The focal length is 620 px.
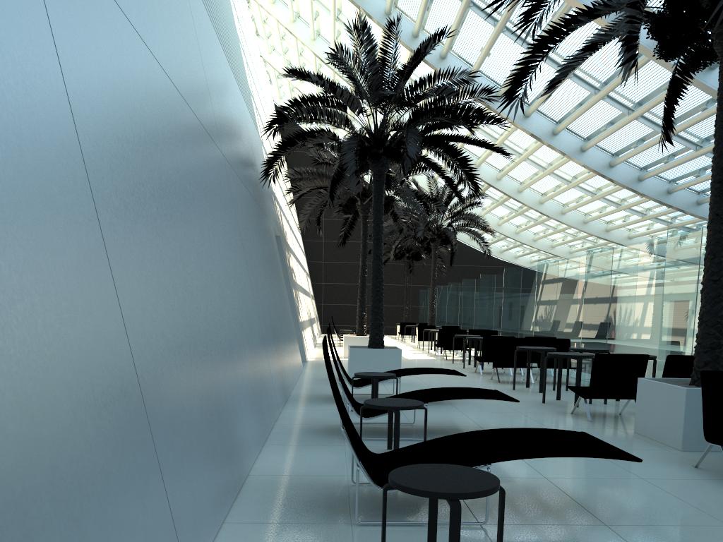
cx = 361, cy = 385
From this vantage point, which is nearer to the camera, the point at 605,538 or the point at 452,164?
the point at 605,538

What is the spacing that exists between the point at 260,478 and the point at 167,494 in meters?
2.01

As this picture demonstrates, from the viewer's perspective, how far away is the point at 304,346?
16.5 m

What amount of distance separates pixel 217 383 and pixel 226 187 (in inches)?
144

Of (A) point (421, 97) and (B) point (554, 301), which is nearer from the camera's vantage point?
(A) point (421, 97)

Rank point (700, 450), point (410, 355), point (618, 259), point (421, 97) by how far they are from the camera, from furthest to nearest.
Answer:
point (410, 355) → point (618, 259) → point (421, 97) → point (700, 450)

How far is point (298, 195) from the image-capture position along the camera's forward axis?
18115 mm

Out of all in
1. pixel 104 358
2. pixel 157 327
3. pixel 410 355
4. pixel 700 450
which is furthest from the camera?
pixel 410 355

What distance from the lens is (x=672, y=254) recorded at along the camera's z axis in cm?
885

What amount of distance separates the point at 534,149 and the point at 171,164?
17.3 meters

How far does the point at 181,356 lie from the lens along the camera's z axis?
3667 millimetres

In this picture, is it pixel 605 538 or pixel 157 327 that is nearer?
pixel 157 327

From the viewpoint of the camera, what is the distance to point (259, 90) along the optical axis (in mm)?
20472

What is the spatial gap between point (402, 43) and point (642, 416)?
14.5m

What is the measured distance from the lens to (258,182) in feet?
40.1

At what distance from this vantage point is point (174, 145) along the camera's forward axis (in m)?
4.73

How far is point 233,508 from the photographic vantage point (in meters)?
4.14

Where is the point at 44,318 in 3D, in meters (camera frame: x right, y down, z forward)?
(-1.04, -0.22, 2.03)

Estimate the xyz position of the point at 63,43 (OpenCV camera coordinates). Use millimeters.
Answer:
(-1325, -1520, 2735)

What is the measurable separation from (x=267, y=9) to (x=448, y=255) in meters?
17.5

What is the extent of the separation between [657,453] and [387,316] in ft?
102

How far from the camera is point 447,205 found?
24.3 metres

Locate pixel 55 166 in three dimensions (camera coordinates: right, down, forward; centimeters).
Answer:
(-118, -84, 237)
